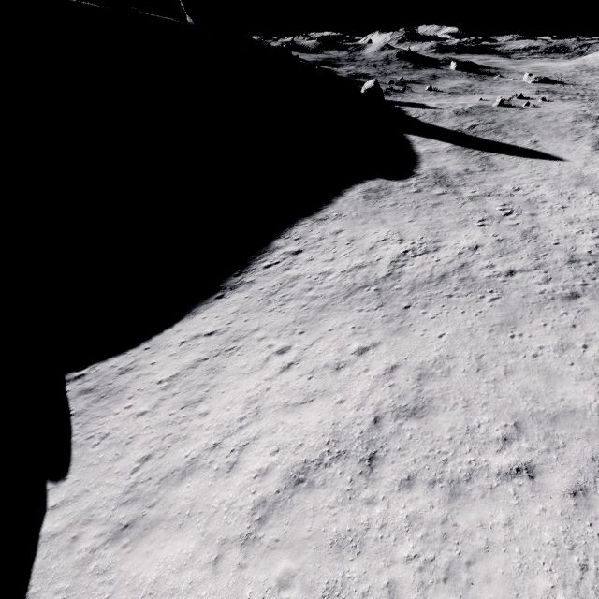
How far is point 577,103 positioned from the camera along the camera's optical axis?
174 feet

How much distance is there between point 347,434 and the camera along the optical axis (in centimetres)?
977

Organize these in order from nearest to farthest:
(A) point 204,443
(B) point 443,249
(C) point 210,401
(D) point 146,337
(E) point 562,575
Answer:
1. (E) point 562,575
2. (A) point 204,443
3. (C) point 210,401
4. (D) point 146,337
5. (B) point 443,249

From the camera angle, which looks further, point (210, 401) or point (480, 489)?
point (210, 401)

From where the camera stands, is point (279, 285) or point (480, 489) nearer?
point (480, 489)

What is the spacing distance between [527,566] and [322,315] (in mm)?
10494

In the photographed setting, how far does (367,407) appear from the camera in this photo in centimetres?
1048

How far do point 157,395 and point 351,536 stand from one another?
8.63 metres

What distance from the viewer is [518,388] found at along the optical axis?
10.2m

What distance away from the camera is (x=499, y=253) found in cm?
1756

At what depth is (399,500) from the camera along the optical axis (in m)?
8.05

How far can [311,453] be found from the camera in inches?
371

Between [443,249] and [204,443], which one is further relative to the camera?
[443,249]

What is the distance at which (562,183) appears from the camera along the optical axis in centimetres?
2666

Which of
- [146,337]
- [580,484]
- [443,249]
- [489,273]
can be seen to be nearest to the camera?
[580,484]

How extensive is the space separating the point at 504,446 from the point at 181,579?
367 inches

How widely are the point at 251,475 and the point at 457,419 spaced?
6.72 meters

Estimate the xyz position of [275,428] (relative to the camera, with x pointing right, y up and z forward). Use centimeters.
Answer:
(-82, -443, 1032)

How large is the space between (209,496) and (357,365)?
6.77 meters

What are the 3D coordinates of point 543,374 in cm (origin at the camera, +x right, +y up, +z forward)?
(857, -265, 1052)

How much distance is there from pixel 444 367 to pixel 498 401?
6.56 feet

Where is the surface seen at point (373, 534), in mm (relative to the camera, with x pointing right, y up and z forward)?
(1869, -5913, 7523)

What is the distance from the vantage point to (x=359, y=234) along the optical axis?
836 inches
